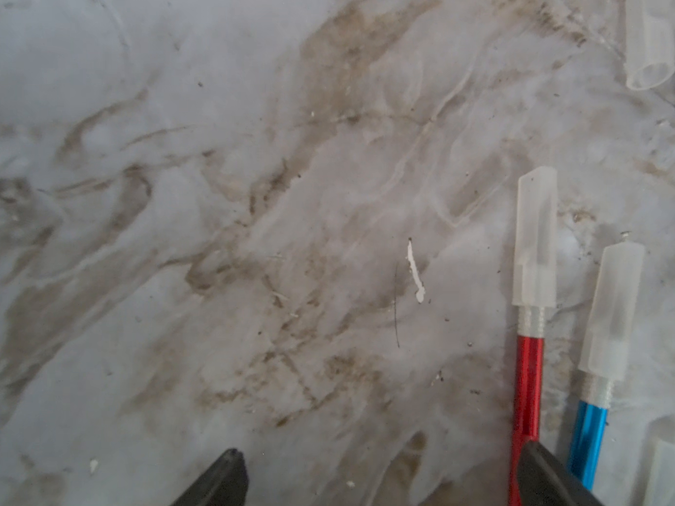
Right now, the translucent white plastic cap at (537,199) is 94 mm from the gripper tips.
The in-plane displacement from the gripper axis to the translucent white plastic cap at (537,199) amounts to 54 mm to the right and 61 mm up.
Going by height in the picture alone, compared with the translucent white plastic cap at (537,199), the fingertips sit lower.
